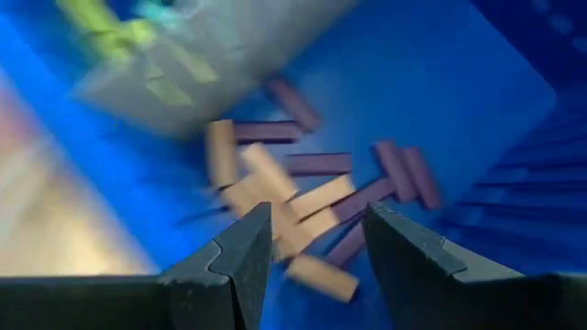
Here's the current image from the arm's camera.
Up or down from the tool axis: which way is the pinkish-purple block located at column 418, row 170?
down

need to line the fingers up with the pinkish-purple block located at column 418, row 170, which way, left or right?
right

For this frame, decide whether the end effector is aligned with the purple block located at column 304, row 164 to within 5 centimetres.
no

